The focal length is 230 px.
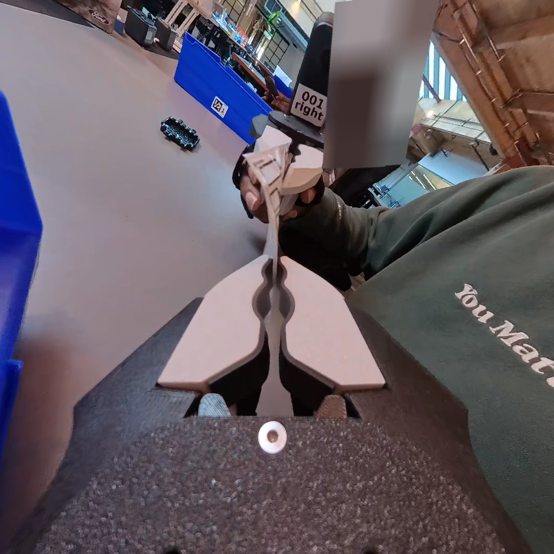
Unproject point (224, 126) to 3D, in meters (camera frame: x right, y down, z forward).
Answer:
(-0.135, -0.389, 0.601)

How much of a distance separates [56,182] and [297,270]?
0.211 m

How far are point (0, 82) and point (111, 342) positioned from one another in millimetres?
273

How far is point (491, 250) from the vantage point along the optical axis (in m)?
0.246

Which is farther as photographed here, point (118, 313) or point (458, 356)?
point (458, 356)

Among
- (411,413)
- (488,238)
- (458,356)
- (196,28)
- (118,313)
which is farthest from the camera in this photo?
(196,28)

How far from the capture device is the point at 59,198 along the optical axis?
0.582 feet

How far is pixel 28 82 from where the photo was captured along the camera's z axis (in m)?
0.234

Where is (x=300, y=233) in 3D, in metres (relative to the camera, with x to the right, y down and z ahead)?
(0.043, -0.080, 0.424)

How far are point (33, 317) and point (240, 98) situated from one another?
66.7cm

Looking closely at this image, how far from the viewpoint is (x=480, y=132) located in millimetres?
4716

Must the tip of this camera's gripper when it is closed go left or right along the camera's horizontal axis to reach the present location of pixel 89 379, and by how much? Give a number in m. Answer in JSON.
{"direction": "left", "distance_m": 0.099}

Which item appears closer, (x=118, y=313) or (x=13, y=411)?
(x=13, y=411)

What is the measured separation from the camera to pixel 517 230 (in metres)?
0.244

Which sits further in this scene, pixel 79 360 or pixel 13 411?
pixel 79 360

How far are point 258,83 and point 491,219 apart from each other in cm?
287.3

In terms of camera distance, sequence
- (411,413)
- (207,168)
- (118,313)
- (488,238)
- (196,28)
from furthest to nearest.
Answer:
(196,28), (207,168), (488,238), (118,313), (411,413)

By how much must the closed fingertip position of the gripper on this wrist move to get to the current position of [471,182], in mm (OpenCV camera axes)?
(282, -127, 193)

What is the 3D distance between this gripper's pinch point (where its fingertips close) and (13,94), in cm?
29.4

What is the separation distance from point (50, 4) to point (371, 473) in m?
0.703

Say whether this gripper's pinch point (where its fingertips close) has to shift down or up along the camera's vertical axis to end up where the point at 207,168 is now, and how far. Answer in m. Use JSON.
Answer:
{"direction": "up", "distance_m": 0.168}

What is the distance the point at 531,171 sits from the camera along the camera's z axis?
0.282m

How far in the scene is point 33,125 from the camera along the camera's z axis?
0.203 meters

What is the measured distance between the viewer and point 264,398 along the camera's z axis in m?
0.185

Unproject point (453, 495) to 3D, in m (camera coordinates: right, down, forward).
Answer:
(0.032, 0.039, 0.042)

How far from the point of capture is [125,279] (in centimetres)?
17.1

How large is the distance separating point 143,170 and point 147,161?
0.080 ft
